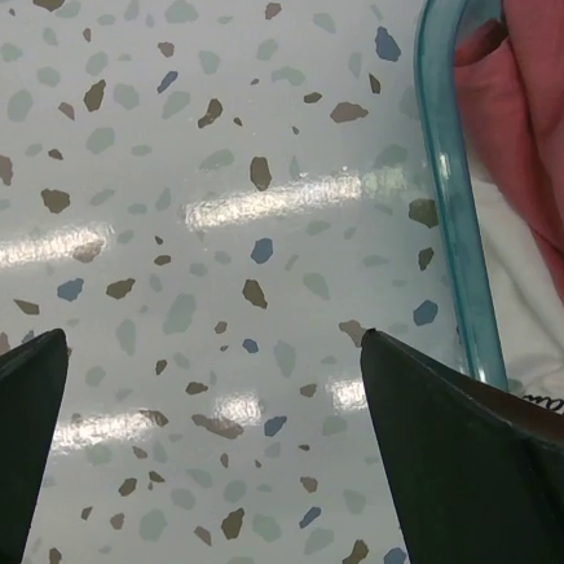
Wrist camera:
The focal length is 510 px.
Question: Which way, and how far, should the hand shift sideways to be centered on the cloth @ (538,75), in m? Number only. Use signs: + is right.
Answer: +0.142

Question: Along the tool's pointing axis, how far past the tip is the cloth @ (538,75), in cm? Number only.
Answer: 13.0

